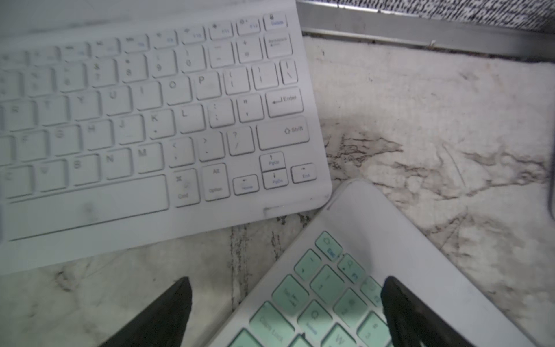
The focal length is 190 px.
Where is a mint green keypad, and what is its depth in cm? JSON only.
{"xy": [290, 295], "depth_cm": 10.6}
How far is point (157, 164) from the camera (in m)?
0.11
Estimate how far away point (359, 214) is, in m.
0.11
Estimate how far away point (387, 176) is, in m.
0.12
